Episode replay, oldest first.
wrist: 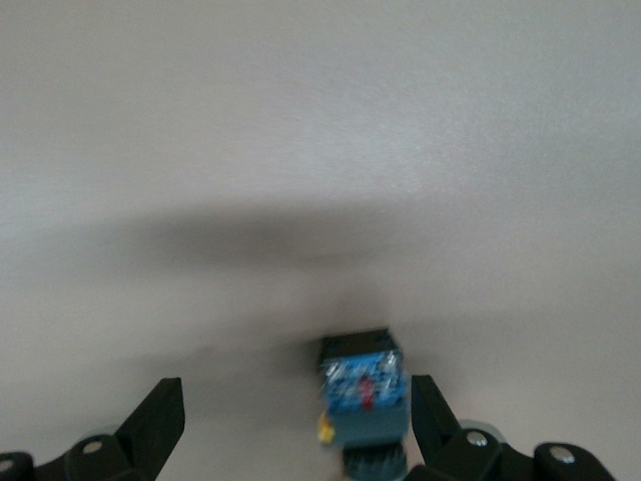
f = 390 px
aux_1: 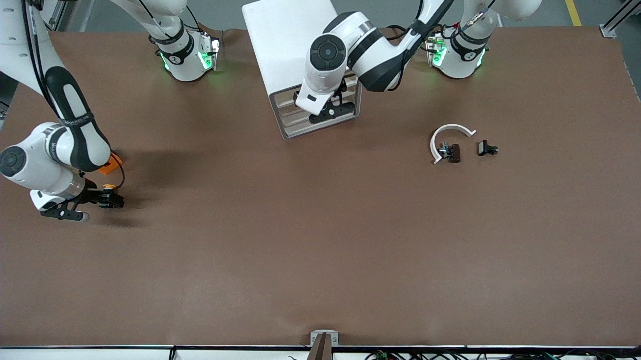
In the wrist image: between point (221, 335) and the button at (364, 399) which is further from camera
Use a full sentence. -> Seen from the camera, of point (221, 335) and the button at (364, 399) the further one is point (221, 335).
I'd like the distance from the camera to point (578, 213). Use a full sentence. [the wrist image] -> Point (578, 213) has a depth from the camera of 17.7cm.
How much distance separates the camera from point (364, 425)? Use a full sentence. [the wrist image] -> The scene depth at point (364, 425) is 15.3cm.
